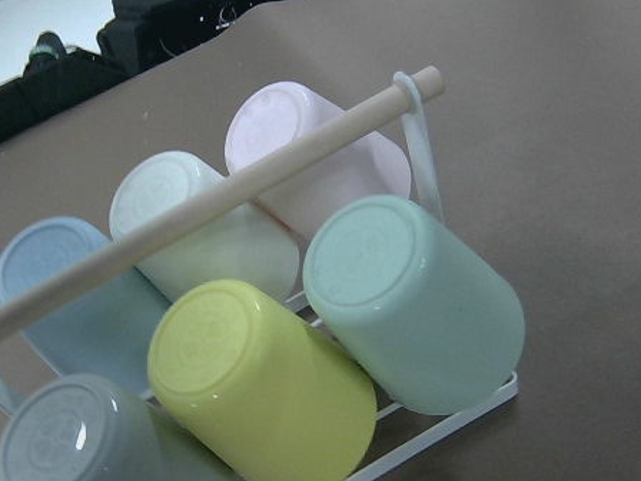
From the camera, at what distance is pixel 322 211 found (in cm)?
34.0

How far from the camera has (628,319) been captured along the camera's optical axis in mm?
387

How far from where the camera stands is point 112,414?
233 mm

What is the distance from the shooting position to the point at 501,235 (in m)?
0.449

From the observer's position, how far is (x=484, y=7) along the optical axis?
62.8 cm

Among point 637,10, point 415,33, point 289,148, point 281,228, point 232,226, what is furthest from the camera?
point 415,33

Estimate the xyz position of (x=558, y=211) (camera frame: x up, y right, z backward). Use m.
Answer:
(0.019, 0.156, -0.451)

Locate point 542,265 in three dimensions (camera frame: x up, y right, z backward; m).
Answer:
(-0.016, 0.138, -0.425)

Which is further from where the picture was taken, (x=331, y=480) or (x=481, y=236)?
(x=481, y=236)

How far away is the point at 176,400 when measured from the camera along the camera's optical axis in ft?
0.783

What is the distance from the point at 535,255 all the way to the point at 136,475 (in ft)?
0.964

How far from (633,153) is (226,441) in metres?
0.356

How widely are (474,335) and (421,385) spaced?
30 millimetres

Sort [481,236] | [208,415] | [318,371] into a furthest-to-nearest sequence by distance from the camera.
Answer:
[481,236] → [318,371] → [208,415]

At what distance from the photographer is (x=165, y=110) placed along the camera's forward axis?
2.144ft

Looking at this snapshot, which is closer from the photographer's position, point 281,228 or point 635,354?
point 281,228

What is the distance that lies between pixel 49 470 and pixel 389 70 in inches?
18.36

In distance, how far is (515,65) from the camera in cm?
56.2

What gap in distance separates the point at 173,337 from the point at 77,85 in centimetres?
52.9

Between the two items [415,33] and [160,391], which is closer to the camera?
[160,391]

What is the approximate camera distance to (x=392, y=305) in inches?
9.47

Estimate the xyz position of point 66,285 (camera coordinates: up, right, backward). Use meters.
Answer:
(-0.018, -0.104, -0.265)

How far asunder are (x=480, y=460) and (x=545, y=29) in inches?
15.24
